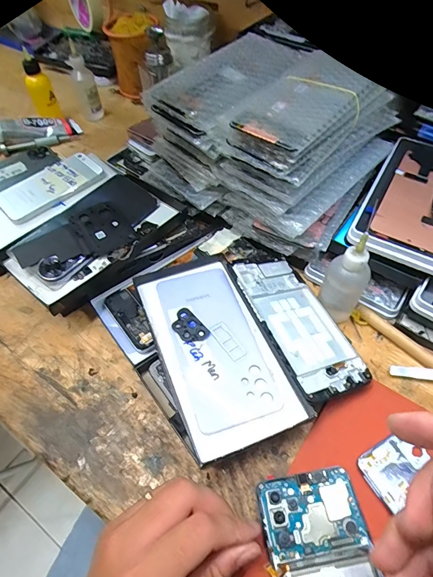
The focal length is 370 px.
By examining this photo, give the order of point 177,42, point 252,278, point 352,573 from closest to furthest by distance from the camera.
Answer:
point 352,573, point 252,278, point 177,42

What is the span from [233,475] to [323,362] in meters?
0.116

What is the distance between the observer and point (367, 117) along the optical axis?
37.2 centimetres

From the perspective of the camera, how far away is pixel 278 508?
261mm

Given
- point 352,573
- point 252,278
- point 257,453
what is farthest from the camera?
point 252,278

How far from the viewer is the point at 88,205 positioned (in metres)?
0.405

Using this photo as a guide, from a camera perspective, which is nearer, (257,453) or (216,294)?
(257,453)

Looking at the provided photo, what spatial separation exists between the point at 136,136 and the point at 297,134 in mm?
260

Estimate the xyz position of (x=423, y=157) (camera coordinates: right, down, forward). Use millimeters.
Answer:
(226, -143, 399)

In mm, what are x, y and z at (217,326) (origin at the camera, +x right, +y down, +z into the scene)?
(1, 35, 335)

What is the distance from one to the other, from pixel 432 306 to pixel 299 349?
128mm

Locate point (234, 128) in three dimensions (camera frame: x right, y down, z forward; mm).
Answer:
(16, -141, 322)

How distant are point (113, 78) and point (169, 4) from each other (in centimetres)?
18.2

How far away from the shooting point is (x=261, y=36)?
1.384 ft

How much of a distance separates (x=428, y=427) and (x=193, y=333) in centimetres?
20.0

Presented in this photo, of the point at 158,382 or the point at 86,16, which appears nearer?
the point at 158,382

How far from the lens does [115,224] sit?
0.392 meters

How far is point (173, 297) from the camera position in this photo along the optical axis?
1.156ft

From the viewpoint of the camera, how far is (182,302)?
13.73 inches

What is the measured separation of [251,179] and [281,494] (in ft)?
0.882

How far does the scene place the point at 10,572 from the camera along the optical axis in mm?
789

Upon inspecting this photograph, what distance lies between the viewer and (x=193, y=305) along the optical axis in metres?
0.348

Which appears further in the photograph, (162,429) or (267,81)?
(267,81)
